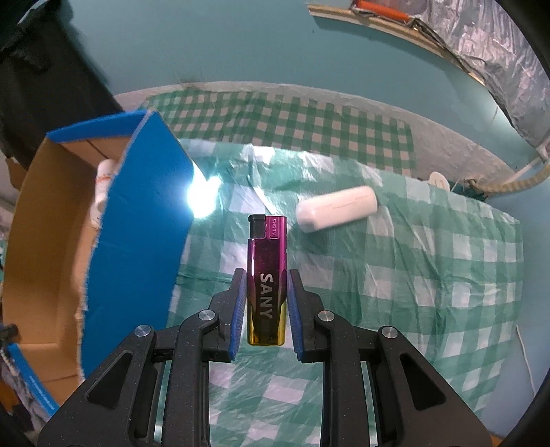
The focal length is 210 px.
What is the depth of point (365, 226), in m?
0.19
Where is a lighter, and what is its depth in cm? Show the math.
Pixel: (266, 275)
Edge pixels: (247, 280), (286, 280)
Size in pixels = 286 - 247 = 39 px
True size ≈ 2.0 cm
Distance = focal length * true size / size in pixels = 210 * 2.0 / 39 = 10.8 cm
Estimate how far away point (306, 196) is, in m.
0.20
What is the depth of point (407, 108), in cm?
53.8
